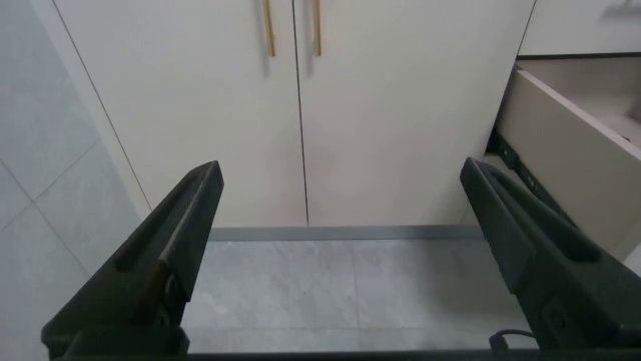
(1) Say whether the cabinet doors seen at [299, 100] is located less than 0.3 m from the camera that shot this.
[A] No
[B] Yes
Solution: [A] No
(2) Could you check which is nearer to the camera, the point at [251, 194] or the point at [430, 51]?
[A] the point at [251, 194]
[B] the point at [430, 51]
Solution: [B] the point at [430, 51]
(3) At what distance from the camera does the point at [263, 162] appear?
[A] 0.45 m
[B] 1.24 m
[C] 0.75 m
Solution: [C] 0.75 m
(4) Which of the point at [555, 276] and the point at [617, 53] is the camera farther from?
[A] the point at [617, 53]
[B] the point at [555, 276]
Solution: [A] the point at [617, 53]
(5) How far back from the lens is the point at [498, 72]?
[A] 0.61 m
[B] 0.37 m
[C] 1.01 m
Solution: [A] 0.61 m
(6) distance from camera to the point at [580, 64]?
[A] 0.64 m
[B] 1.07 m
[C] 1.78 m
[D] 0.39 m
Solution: [A] 0.64 m
